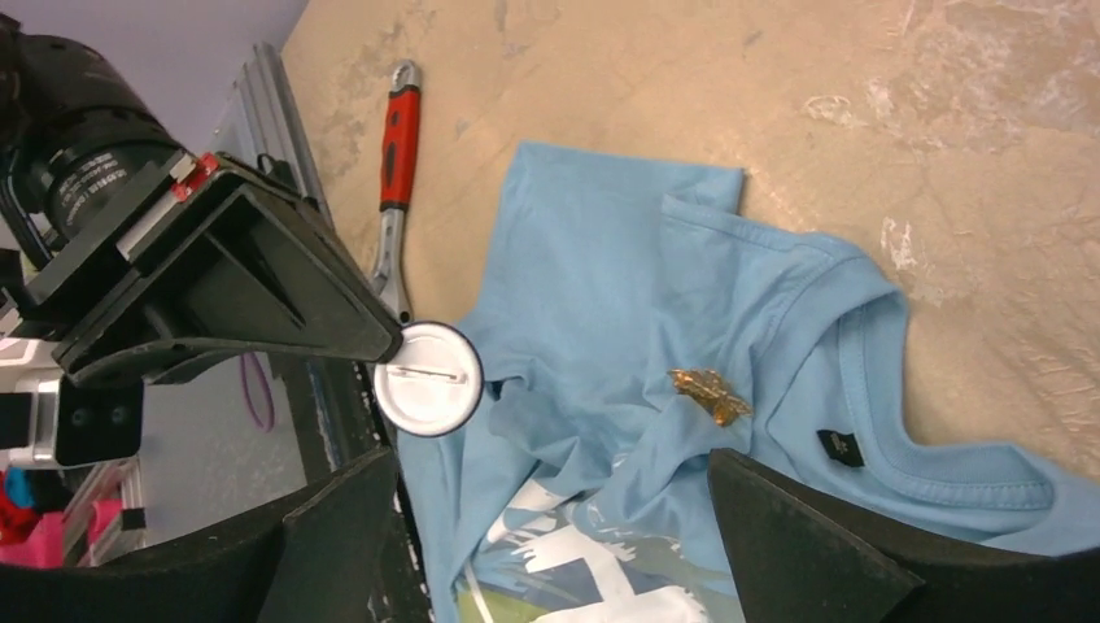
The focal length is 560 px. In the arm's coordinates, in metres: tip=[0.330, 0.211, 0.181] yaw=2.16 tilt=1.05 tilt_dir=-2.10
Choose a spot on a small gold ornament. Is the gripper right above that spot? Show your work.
Small gold ornament: pixel (708, 393)
Where the gripper would land: (751, 434)
Error right in the picture: about -0.016 m
Error up in the picture: about 0.020 m
Picture right, in the arm's axes = (cos(yaw), sin(yaw)) = (cos(2.16), sin(2.16)) = (-0.556, 0.831)
Picture up, in the arm's axes = (-sin(yaw), cos(yaw)) = (-0.831, -0.556)
Move = error right * picture right + error up * picture up = -0.016 * (-0.556, 0.831) + 0.020 * (-0.831, -0.556) = (-0.008, -0.024) m
Target = tip + move = (0.330, 0.211) + (-0.008, -0.024) = (0.322, 0.187) m
Length of the move = sqrt((-0.008)^2 + (-0.024)^2) = 0.025 m
Lined up (within 0.02 m)? 0.025 >= 0.02, so no
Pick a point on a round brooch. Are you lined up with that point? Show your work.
Round brooch: pixel (427, 378)
Where the gripper would land: (751, 434)
Error right in the picture: about -0.076 m
Error up in the picture: about 0.024 m
Picture right, in the arm's axes = (cos(yaw), sin(yaw)) = (cos(2.16), sin(2.16)) = (-0.556, 0.831)
Picture up, in the arm's axes = (-sin(yaw), cos(yaw)) = (-0.831, -0.556)
Move = error right * picture right + error up * picture up = -0.076 * (-0.556, 0.831) + 0.024 * (-0.831, -0.556) = (0.022, -0.076) m
Target = tip + move = (0.330, 0.211) + (0.022, -0.076) = (0.352, 0.135) m
Length of the move = sqrt(0.022^2 + (-0.076)^2) = 0.079 m
Lined up (within 0.02 m)? 0.079 >= 0.02, so no
